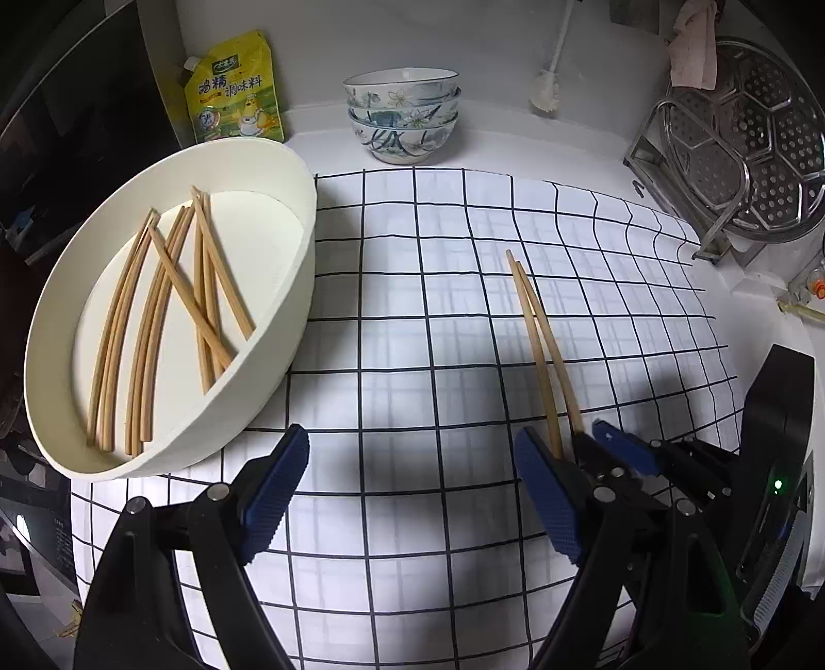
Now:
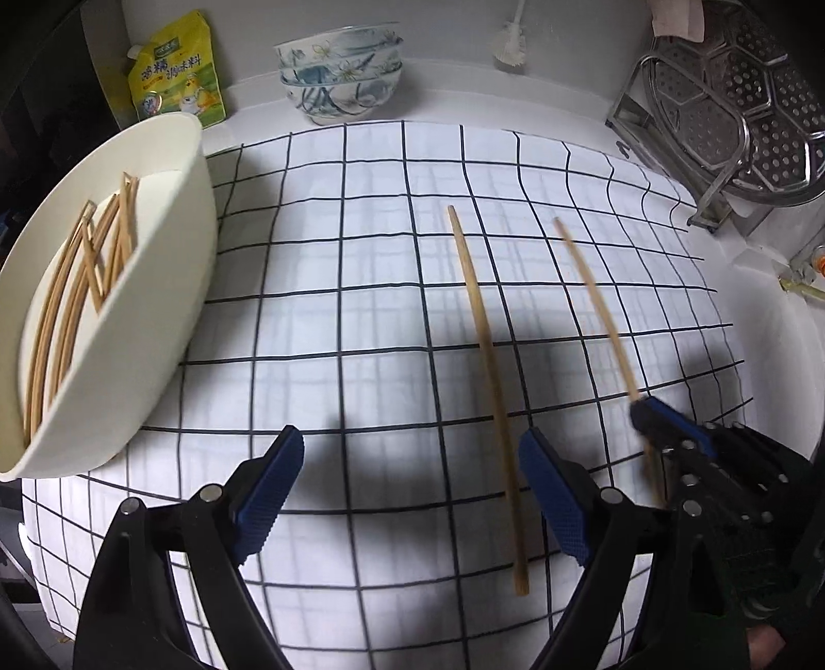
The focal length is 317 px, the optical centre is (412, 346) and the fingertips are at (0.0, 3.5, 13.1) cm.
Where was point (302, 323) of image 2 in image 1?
[398, 343]
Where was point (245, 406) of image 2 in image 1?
[354, 409]
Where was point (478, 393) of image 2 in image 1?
[532, 400]
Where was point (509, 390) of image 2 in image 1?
[555, 398]
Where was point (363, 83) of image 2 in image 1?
[429, 130]
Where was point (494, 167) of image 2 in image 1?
[537, 214]
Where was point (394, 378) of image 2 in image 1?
[474, 388]
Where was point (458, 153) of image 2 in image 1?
[509, 201]
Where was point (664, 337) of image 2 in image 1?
[668, 358]
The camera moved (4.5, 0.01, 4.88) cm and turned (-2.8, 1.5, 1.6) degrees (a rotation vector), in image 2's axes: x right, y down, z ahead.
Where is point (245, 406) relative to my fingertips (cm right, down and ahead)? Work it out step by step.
Same point in image 1: (354, 409)
Lens distortion: too large to triangulate
Estimated depth ≈ 14.5 cm
Right of the camera ≈ -8.6 cm
Down from the camera ≈ 3.1 cm
From the fingertips = (right, down, depth) − fingertips = (-8.6, 3.1, 14.5) − (0.0, 3.5, 13.1) = (-8.6, -0.4, 1.4) cm
Between the fingers? no
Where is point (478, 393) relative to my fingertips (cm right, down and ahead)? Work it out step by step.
Same point in image 1: (532, 400)
Lens distortion: too large to triangulate
Estimated depth ≈ 15.7 cm
Right of the camera = (x − centre x) × depth ÷ focal length = (478 − 412) × 15.7 ÷ 317 = 3.3 cm
Down from the camera = (y − centre y) × depth ÷ focal length = (393 − 346) × 15.7 ÷ 317 = 2.3 cm
From the fingertips = (right, down, depth) − fingertips = (3.3, 2.3, 15.7) − (0.0, 3.5, 13.1) = (3.3, -1.2, 2.6) cm
Between the fingers? no
